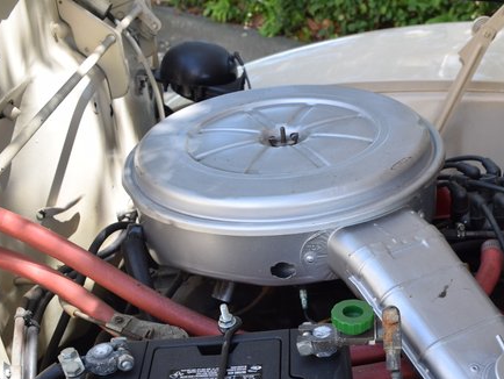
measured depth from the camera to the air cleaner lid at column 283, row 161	42 inches.
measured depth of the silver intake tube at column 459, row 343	37 inches.
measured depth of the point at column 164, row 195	41 inches.
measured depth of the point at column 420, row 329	37 inches.
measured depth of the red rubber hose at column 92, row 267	41 inches.
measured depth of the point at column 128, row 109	53 inches.
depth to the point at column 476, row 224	46 inches.
